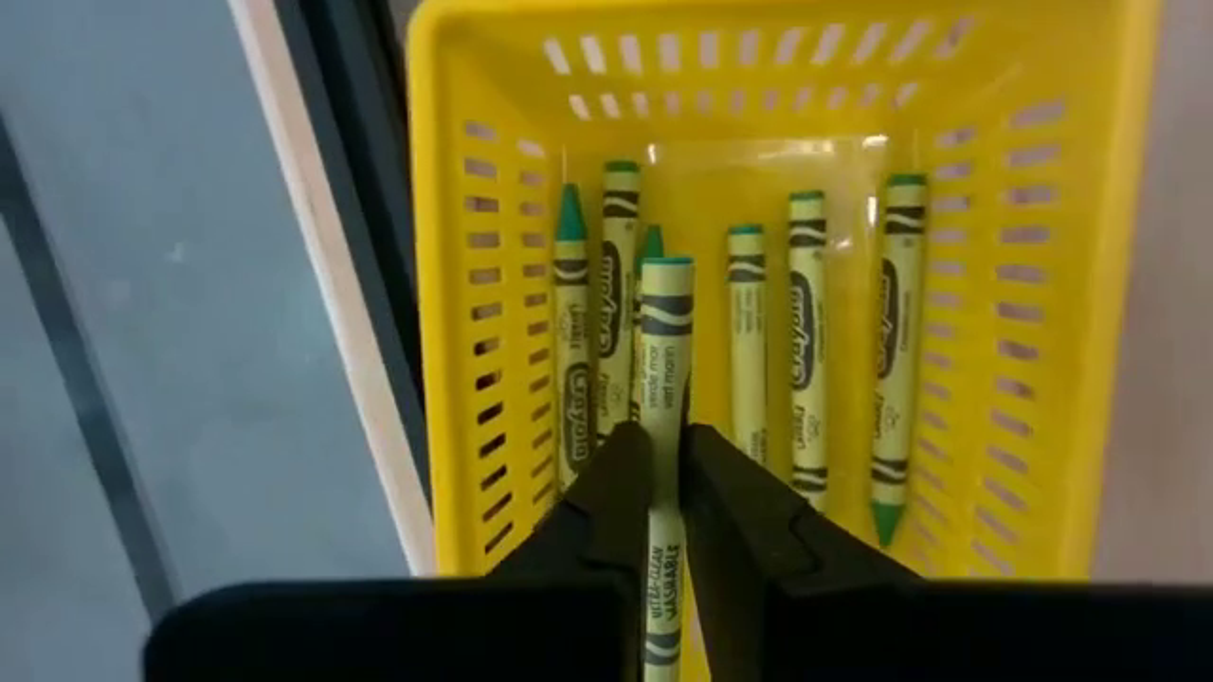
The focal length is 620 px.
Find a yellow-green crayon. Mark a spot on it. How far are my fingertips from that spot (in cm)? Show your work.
Where the fingertips would meet: at (669, 454), depth ≈ 11.0 cm
Yellow-green crayon: at (903, 247), depth ≈ 14.1 cm
Ahead = object depth − fingertip depth = 14.1 − 11.0 = 3.1 cm
Right of the fingertips ≈ 5.7 cm
Down from the fingertips ≈ -4.2 cm
Straight-line distance = √(ahead² + right² + down²) = √(3.1² + 5.7² + (-4.2)²) = 7.7 cm
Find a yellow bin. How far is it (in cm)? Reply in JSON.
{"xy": [768, 97], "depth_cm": 12.7}
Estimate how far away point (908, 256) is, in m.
0.141
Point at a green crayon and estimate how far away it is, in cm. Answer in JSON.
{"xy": [747, 249], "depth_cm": 14.5}
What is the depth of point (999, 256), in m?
0.115
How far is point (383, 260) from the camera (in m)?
0.151
